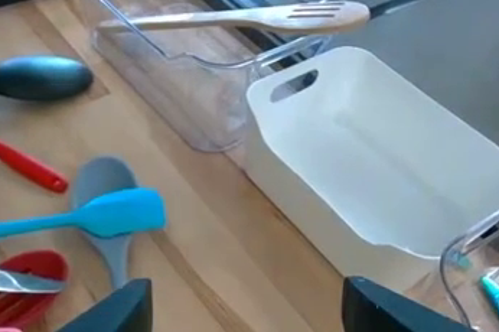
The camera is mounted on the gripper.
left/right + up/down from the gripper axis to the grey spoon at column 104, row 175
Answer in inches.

It's 3.9 inches left and 1.8 inches down.

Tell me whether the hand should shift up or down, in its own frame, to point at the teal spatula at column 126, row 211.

Move down.

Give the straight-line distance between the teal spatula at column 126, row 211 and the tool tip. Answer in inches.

About 10.2 inches straight-line.

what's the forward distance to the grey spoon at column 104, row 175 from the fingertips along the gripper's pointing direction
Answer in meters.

About 0.278 meters along the axis.

